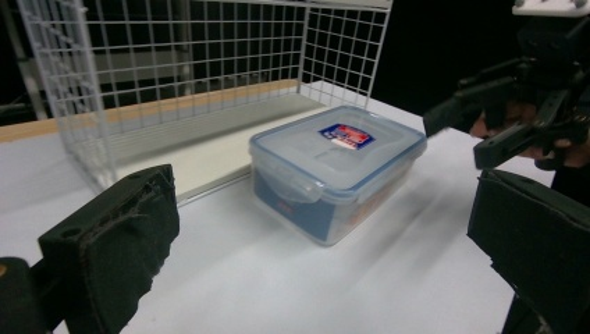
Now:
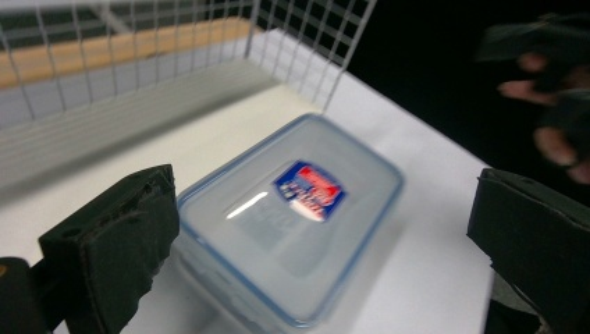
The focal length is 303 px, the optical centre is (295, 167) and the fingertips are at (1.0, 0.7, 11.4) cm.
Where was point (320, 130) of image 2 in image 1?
[354, 112]
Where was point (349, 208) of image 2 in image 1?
[378, 145]
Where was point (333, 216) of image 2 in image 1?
[364, 148]
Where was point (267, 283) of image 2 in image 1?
[316, 172]
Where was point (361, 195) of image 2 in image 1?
[387, 141]
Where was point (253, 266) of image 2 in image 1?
[305, 164]
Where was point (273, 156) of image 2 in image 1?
[318, 122]
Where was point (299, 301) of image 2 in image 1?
[339, 182]
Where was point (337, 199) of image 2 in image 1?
[367, 141]
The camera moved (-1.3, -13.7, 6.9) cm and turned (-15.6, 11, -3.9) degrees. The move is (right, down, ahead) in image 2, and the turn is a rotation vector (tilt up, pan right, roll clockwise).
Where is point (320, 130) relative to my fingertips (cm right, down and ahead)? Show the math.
Match in image 1: (354, 112)
Lens distortion: small
With the camera's turn undone = (354, 112) rotated by (15.6, -11, 3.9) degrees = (304, 25)
Parallax in y = 25 − 130 = -105 px
Pixels from centre = 25 − 167 = -142 px
Depth = (focal length × move down − pixels from centre × move ahead) / parallax = (303 × (-13.7) − (-142) × 6.9) / (-105) = (-4151.1 − (-979.8)) / (-105) = -3171.3 / (-105) = 30.2 cm
Right of the camera = (x − centre x) × depth / focal length = (320 − 295) × 30.2 / 303 = 2.5 cm
Down from the camera = (y − centre y) × depth / focal length = (130 − 167) × 30.2 / 303 = -3.7 cm
From the fingertips = (right, down, depth) − fingertips = (2.5, -3.7, 30.2) − (1.0, 0.7, 11.4) = (1.5, -4.4, 18.8) cm
Between the fingers? no
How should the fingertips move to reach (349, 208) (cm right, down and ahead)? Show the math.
Match in image 1: (378, 145)
Lens distortion: small
With the camera's turn undone = (378, 145) rotated by (15.6, -11, 3.9) degrees = (325, 64)
Parallax in y = 64 − 208 = -144 px
Pixels from centre = 64 − 167 = -103 px
Depth = (focal length × move down − pixels from centre × move ahead) / parallax = (303 × (-13.7) − (-103) × 6.9) / (-144) = (-4151.1 − (-710.7)) / (-144) = -3440.4 / (-144) = 23.9 cm
Right of the camera = (x − centre x) × depth / focal length = (349 − 295) × 23.9 / 303 = 4.3 cm
Down from the camera = (y − centre y) × depth / focal length = (208 − 167) × 23.9 / 303 = 3.2 cm
From the fingertips = (right, down, depth) − fingertips = (4.3, 3.2, 23.9) − (1.0, 0.7, 11.4) = (3.3, 2.5, 12.5) cm
Between the fingers? no
